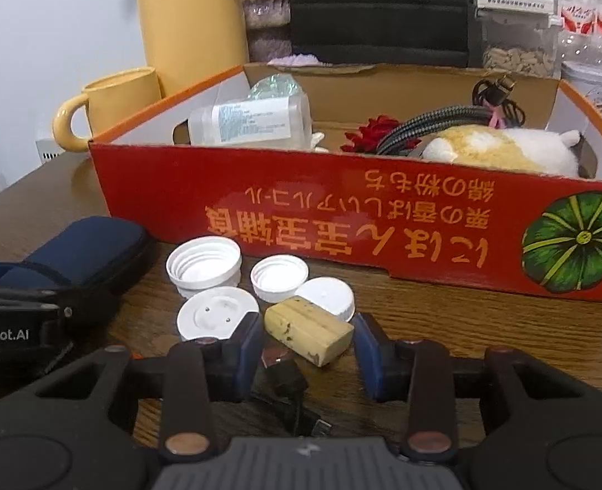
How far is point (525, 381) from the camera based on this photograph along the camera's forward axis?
3.03 inches

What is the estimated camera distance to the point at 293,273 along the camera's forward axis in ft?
0.693

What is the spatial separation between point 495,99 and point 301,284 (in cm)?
16.9

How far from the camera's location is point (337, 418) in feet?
0.494

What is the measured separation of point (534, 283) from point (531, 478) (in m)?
0.163

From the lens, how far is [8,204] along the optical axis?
0.347 metres

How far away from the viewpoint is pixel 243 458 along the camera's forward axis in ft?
0.179

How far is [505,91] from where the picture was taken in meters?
0.228

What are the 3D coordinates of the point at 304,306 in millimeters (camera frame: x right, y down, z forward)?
(1, 24, 163)

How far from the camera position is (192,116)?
0.909ft

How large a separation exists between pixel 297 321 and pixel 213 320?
2.01 inches

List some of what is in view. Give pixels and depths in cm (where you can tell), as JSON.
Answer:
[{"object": "plastic bottle", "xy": [251, 120], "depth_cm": 27.4}, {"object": "plush toy", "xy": [495, 150], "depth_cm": 20.6}, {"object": "cork", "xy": [309, 328], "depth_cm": 15.5}, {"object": "black cable", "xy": [290, 389]}, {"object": "red cardboard box", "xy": [368, 228], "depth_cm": 19.8}]

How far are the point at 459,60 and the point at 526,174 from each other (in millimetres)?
394

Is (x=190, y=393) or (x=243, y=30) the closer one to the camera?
(x=190, y=393)

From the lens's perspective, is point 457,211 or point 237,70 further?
point 237,70

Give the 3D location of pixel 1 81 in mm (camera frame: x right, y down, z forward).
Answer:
(-997, -521, 1028)

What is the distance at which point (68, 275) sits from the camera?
0.188m

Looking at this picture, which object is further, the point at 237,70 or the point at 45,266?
the point at 237,70
